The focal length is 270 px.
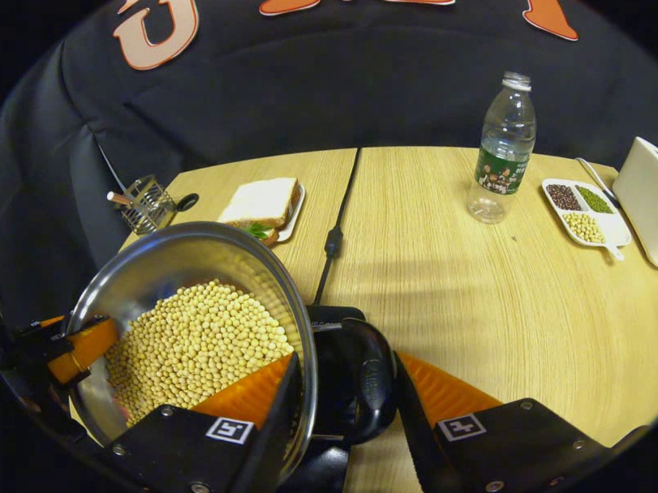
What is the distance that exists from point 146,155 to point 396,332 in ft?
2.88

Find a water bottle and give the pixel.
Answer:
(505,147)

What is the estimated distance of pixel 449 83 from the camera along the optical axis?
402 millimetres

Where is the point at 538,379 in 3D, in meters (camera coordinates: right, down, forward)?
(0.202, 0.139, 0.165)

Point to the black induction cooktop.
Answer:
(340,315)

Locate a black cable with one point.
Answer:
(333,241)

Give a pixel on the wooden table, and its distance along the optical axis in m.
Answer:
[510, 314], 0.225 m

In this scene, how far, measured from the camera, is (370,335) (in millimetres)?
135

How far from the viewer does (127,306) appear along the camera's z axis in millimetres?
196

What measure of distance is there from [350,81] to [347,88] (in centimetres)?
2.1

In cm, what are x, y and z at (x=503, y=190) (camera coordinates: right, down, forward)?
(20.8, -8.2, 26.6)

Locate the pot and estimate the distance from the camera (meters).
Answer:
(178, 261), 0.205 meters

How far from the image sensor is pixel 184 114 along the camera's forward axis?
540 mm

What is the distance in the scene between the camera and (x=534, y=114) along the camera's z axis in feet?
0.61

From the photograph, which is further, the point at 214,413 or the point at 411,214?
the point at 411,214

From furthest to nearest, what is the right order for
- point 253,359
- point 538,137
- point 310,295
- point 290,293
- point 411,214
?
point 538,137
point 411,214
point 310,295
point 253,359
point 290,293

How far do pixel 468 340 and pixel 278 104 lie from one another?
23.76 inches

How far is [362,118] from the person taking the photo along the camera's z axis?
0.53 meters

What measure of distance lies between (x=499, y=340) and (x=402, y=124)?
0.51 metres

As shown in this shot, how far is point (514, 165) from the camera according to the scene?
233 mm

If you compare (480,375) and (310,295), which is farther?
(310,295)

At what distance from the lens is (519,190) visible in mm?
344
